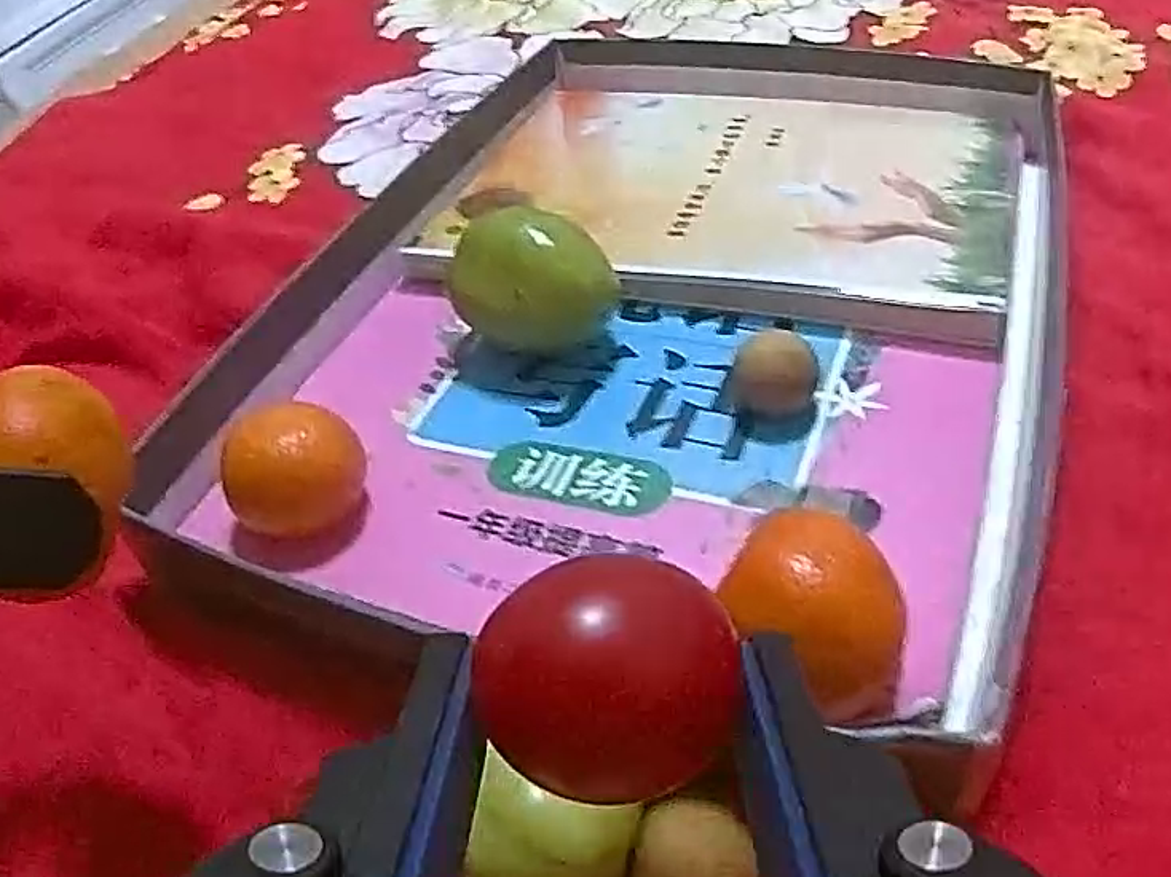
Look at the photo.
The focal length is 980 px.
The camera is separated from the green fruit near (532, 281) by 0.273 meters.
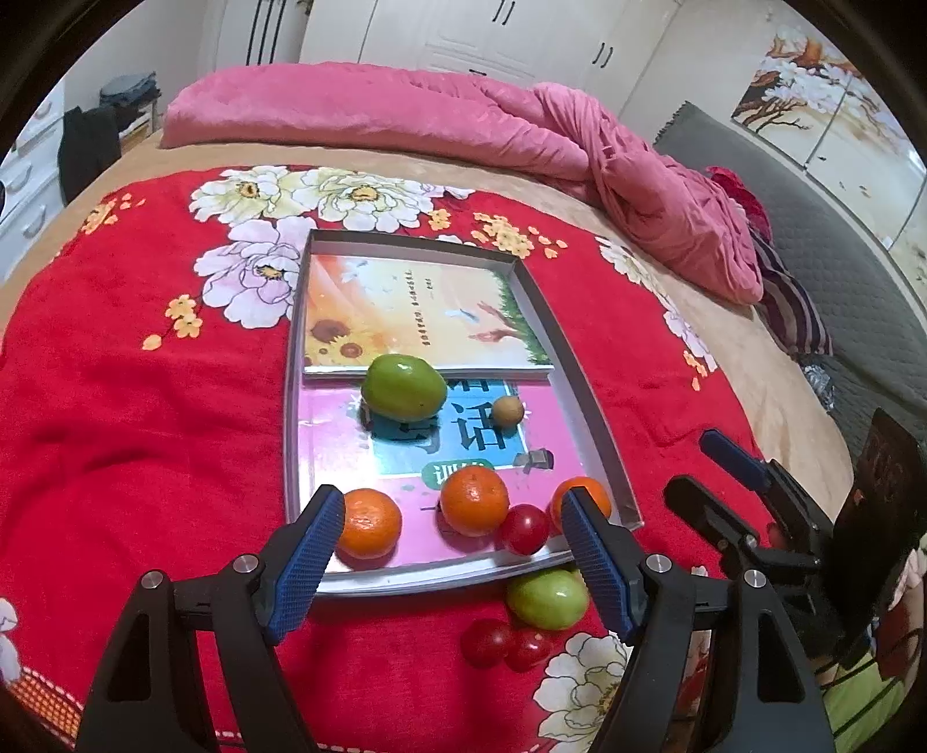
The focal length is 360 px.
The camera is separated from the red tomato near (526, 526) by 0.197 meters.
